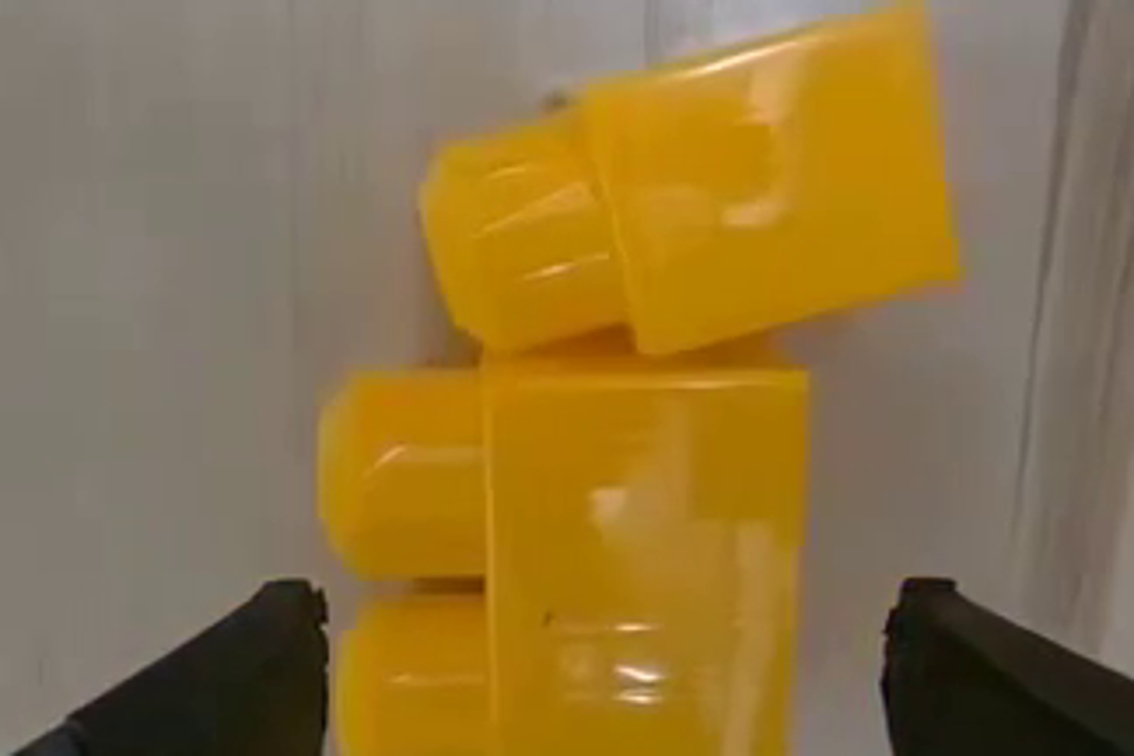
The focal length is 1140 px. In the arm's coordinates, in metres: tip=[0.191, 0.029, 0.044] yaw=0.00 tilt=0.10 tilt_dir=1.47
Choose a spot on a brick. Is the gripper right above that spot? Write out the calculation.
Brick: pixel (582, 631)
Going straight down, the gripper lands at: (590, 537)
Offset right in the image ≈ -0.001 m
Offset up in the image ≈ -0.012 m
Image right, in the arm's axes = (cos(yaw), sin(yaw)) = (cos(0.00), sin(0.00)) = (1.000, 0.000)
Image up, in the arm's axes = (-sin(yaw), cos(yaw)) = (0.000, 1.000)
Move = offset right × image right + offset up × image up = -0.001 × (1.000, 0.000) + (-0.012) × (0.000, 1.000) = (-0.001, -0.012) m
Goal = tip + move = (0.191, 0.029) + (-0.001, -0.012) = (0.190, 0.017) m
Length of the move = √((-0.001)² + (-0.012)²) = 0.012 m
Lined up (within 0.02 m)? 0.012 < 0.02, so yes
